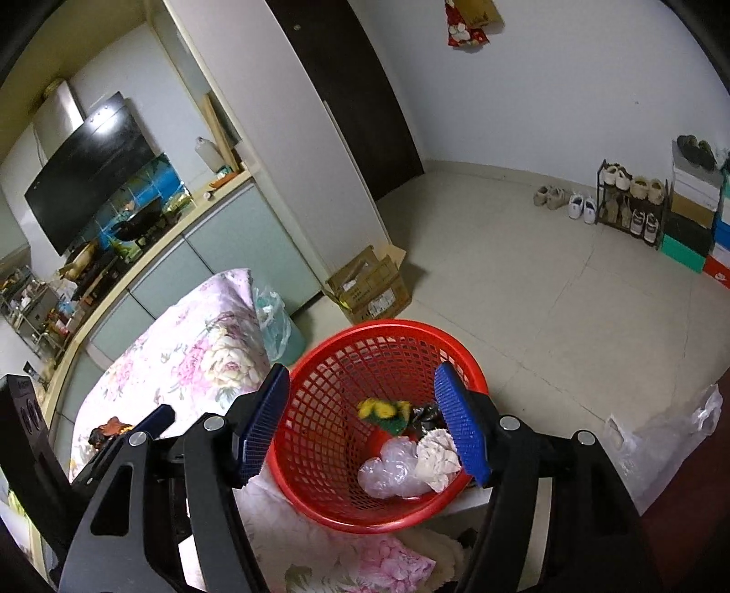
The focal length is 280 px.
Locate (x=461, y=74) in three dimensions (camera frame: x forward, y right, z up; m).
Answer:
(1.260, 0.620, 1.412)

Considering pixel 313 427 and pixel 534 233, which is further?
pixel 534 233

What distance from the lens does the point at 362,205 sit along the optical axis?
3.557 feet

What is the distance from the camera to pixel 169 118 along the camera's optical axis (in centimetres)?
106.4

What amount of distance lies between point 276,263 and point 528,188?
5.159ft

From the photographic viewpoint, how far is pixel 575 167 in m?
1.133

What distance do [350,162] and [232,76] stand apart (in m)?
0.557

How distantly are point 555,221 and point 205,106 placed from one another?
5.680 ft

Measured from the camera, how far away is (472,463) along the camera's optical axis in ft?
0.234

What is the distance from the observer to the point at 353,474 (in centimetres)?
31.0

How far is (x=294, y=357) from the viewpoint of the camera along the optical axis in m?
1.212

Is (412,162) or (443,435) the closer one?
(443,435)

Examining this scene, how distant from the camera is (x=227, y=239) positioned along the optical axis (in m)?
1.094

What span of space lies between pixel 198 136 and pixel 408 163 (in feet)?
5.329

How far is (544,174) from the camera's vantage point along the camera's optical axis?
135.7 cm

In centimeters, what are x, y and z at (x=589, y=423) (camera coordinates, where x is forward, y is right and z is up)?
(57.1, 67.9, -37.0)

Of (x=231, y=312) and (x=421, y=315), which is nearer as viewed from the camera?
(x=231, y=312)

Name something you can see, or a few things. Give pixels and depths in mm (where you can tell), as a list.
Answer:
- red mesh basket (320, 438)
- white plastic bag (662, 438)
- cardboard box (370, 292): 1082 mm
- yellow-green sponge (386, 411): 334 mm
- shoe rack (632, 205)
- bagged bin (278, 329): 1128 mm
